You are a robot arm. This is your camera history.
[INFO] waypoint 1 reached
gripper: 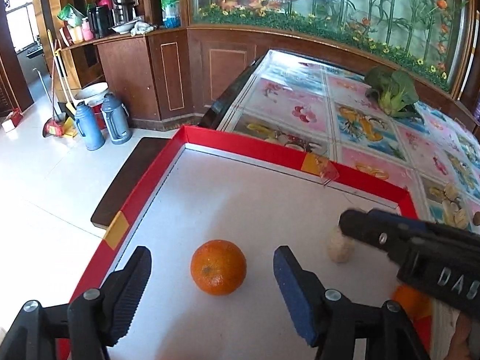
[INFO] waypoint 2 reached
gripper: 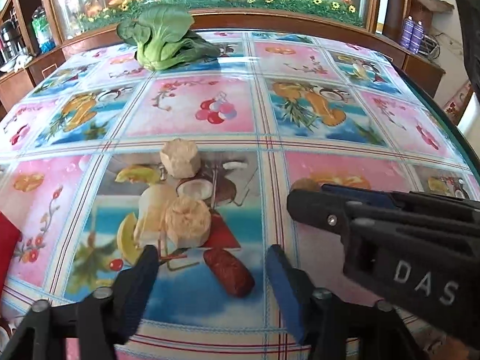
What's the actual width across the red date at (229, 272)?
1.6 cm
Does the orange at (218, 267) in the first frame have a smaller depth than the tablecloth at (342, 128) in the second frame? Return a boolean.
True
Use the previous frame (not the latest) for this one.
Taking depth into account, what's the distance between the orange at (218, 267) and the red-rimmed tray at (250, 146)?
12.7 cm
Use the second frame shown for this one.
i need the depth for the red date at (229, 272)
11.4 cm
